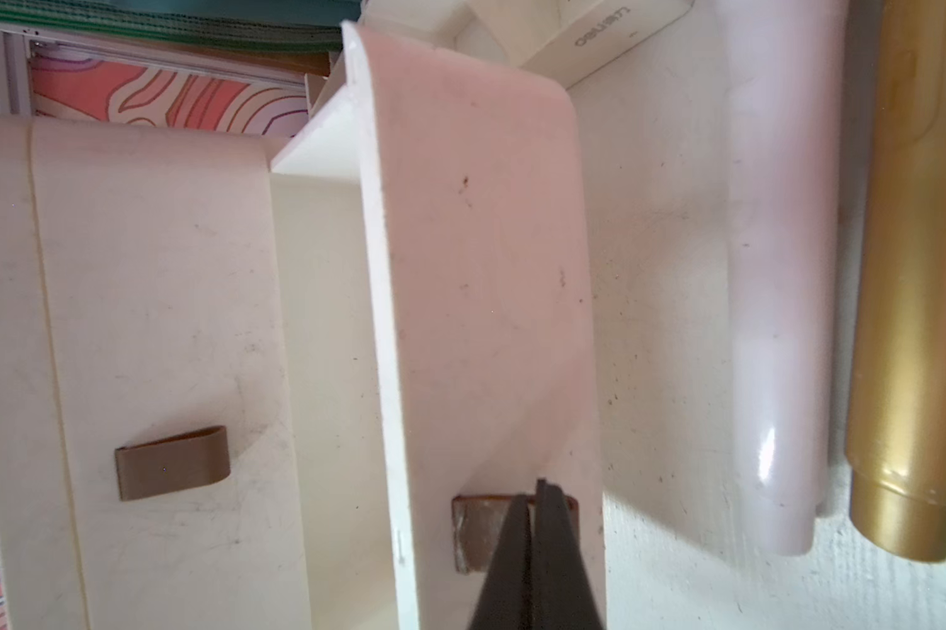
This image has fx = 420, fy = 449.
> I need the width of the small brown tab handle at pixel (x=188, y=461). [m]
~0.022 metres
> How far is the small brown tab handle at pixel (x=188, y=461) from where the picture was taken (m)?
~0.181 metres
